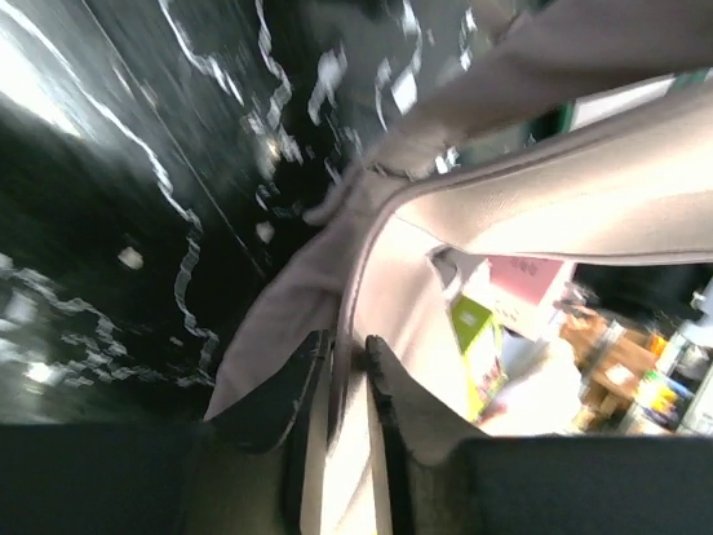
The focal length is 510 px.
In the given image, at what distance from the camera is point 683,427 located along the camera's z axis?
317.5 centimetres

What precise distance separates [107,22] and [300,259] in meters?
0.09

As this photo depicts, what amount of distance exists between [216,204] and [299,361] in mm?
62

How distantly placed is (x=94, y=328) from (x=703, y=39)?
6.29 inches

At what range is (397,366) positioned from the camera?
0.11m

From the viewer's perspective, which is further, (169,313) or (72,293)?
(169,313)

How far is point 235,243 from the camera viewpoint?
6.48 inches

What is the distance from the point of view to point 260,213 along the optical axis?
168 mm

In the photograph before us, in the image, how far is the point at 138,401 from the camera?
0.17 m

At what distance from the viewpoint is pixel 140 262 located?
5.45 inches

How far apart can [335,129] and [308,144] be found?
0.52 inches

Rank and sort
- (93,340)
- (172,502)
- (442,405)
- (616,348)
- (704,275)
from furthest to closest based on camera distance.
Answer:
(616,348) → (704,275) → (93,340) → (442,405) → (172,502)

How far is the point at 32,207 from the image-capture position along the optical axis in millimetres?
109

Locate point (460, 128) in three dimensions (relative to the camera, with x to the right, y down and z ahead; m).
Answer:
(0.028, -0.037, 0.135)

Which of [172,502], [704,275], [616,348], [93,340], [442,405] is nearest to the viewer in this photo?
[172,502]

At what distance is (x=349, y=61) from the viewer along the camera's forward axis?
0.540ft

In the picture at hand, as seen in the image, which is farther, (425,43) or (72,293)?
(425,43)

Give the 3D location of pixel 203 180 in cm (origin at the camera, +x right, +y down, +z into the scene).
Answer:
(-4.3, -2.5, 14.2)

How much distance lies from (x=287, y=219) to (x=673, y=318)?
0.41 metres

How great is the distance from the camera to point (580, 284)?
1.662 feet

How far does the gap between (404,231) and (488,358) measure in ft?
0.67

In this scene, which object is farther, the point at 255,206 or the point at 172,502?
the point at 255,206

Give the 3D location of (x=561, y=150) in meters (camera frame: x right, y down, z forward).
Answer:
(0.046, -0.026, 0.113)
